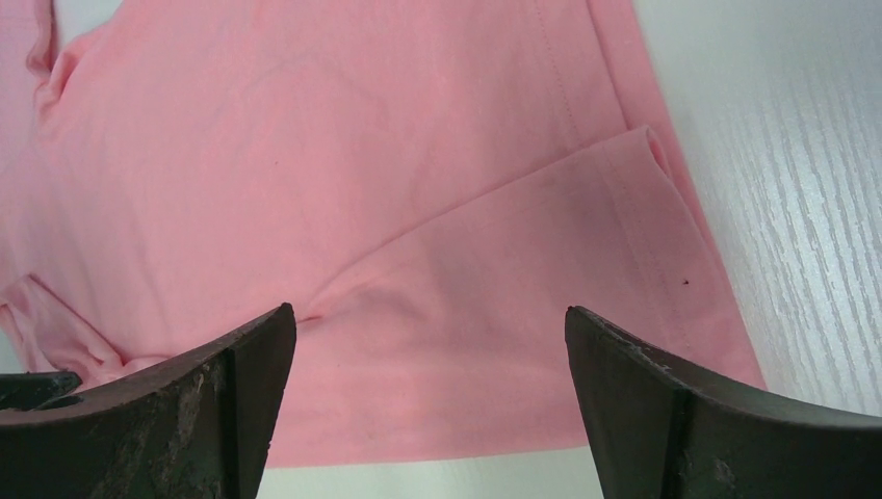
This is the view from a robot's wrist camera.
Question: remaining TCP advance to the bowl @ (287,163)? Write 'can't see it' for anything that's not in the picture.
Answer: can't see it

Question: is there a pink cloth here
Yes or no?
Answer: yes

